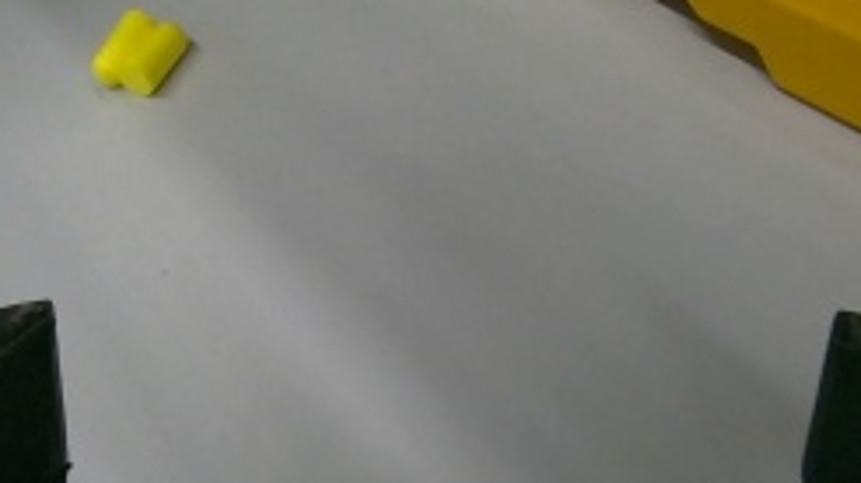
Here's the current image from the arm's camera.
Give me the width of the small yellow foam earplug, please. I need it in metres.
0.020 m.

